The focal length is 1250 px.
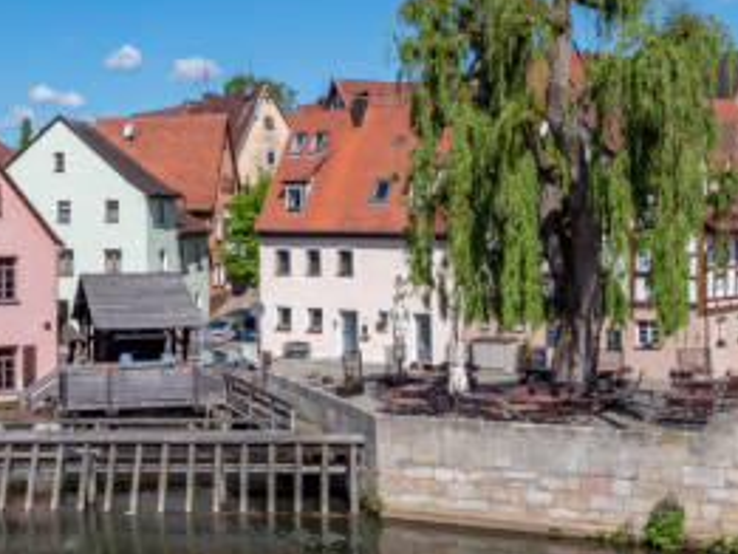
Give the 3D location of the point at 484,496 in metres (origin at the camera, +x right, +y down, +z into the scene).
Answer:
(2.43, 4.61, 26.79)

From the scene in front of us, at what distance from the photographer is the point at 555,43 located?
26947mm

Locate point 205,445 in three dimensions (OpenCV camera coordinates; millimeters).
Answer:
(-4104, 4185, 31225)

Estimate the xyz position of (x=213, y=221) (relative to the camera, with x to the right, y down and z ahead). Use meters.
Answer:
(-7.01, -2.49, 55.85)

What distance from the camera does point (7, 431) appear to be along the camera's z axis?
102ft

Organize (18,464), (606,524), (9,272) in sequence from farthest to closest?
(9,272)
(18,464)
(606,524)

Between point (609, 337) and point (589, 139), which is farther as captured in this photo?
point (609, 337)

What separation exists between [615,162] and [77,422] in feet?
47.0

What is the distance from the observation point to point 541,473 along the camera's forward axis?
26172mm

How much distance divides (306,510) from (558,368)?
6660 mm

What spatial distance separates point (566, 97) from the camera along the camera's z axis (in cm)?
2704

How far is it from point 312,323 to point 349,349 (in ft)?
5.21

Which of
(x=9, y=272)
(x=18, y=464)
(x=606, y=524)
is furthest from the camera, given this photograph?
(x=9, y=272)

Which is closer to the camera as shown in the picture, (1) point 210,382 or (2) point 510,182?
(2) point 510,182

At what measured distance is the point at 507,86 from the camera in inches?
1066

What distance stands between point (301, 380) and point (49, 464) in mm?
7979

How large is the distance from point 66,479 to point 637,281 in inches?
672

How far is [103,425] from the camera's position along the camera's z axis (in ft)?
101

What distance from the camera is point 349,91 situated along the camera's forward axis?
78.0m

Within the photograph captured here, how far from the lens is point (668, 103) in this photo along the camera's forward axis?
2615cm

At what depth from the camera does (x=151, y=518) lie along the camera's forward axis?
29011mm

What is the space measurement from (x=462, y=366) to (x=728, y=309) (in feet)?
40.4

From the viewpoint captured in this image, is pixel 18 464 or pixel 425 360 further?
pixel 425 360
